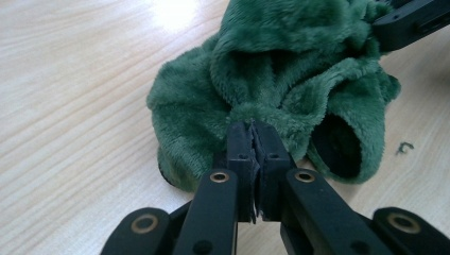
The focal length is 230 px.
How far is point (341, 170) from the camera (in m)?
0.14
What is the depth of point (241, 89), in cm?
12.8
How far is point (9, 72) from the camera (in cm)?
17.9
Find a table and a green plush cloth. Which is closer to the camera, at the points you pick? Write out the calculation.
Table: at (80, 106), depth ~ 17.0 cm
Green plush cloth: at (276, 80), depth ~ 13.5 cm
Depths: 13.5 < 17.0
Closer to the camera: green plush cloth
